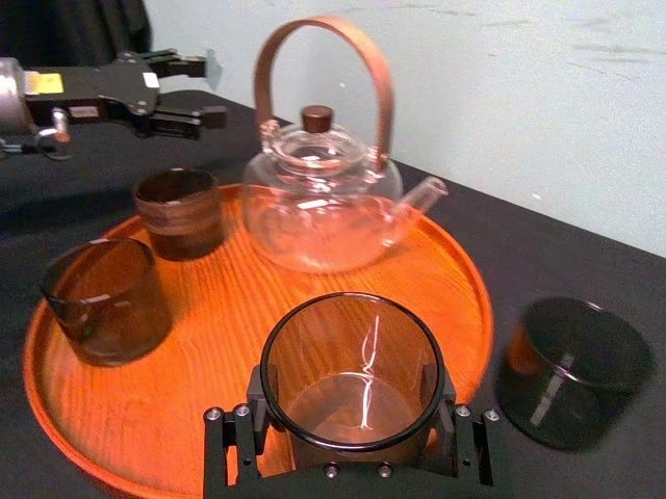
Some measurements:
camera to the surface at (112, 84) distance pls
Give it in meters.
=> Around 0.338 m
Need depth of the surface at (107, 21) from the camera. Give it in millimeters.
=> Around 835 mm
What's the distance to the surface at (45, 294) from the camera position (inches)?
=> Around 9.3 in
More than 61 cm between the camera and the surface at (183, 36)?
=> Yes
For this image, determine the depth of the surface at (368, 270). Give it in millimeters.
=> Around 349 mm
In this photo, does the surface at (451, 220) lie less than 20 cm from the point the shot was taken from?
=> No
